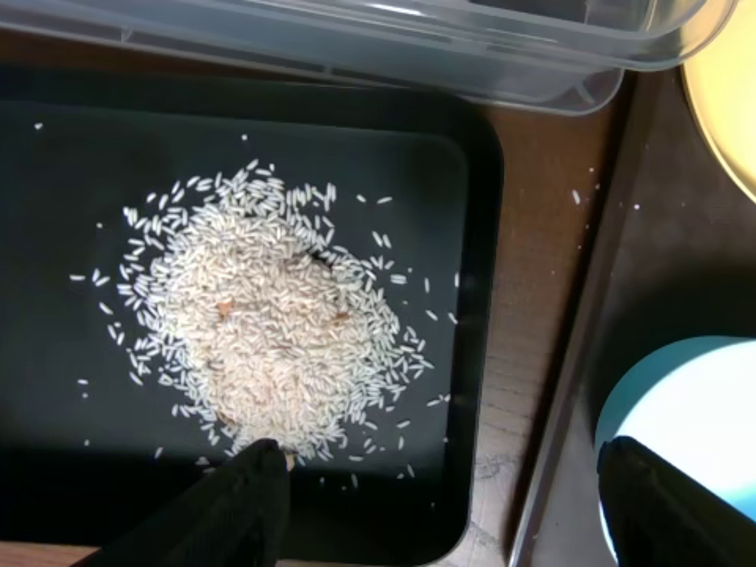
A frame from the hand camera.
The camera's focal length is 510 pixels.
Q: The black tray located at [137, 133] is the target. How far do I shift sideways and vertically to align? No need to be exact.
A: To point right at the black tray located at [137, 133], I need to shift 13 centimeters to the left and 4 centimeters up.
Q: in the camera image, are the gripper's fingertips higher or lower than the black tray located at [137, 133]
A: In the camera image, the gripper's fingertips appear lower than the black tray located at [137, 133].
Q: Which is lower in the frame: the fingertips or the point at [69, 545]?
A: In the frame, the point at [69, 545] appears lower than the fingertips.
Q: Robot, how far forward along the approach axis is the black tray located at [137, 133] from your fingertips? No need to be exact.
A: The along-axis distance from the fingertips to the black tray located at [137, 133] works out to 15 centimeters.
